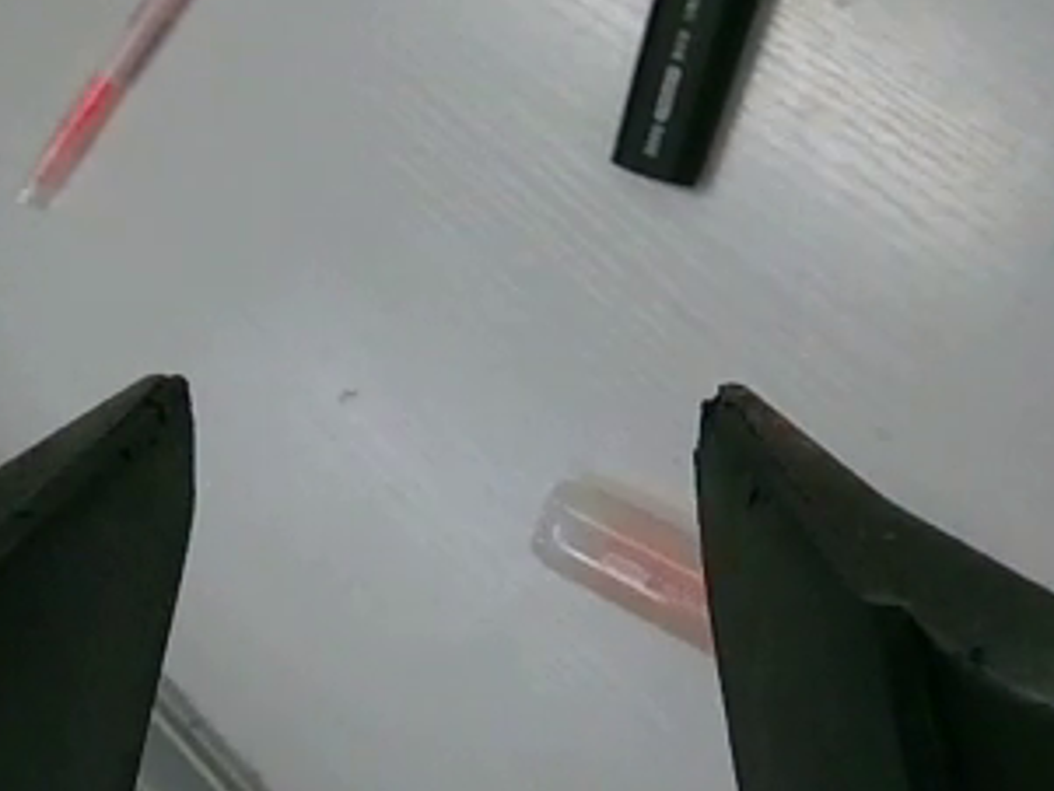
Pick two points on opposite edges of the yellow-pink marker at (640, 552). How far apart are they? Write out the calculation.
True size ≈ 2.7 cm
Edges: (614, 604), (664, 508)
Size in the image = sqrt((664 - 614)^2 + (604 - 508)^2) = 108 px
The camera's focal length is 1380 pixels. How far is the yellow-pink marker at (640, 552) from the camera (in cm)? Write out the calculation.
Distance = focal length * true size / size in the image = 1380 * 2.7 / 108 = 34.5 cm
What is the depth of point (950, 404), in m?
0.322
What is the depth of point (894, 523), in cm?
10.2
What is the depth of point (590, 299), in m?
0.364
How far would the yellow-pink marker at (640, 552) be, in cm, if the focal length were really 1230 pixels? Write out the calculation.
Distance = focal length * true size / size in the image = 1230 * 2.7 / 108 = 30.8 cm
